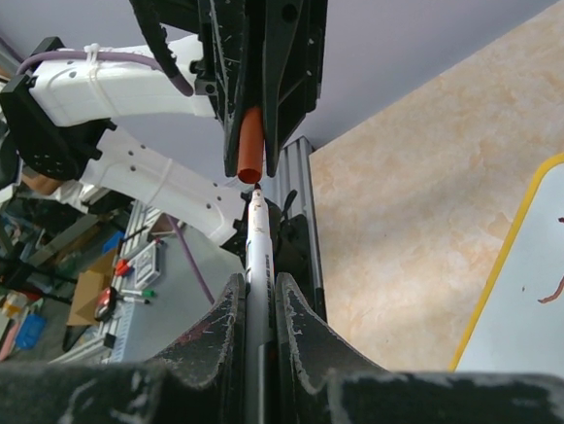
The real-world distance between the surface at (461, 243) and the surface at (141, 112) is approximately 39 centimetres.
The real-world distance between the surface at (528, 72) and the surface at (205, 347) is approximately 65 centimetres.
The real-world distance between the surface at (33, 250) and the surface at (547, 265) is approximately 354 centimetres.
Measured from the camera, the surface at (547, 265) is 25 centimetres away.
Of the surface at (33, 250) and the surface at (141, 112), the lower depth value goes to the surface at (141, 112).
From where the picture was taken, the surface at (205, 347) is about 8 centimetres away.
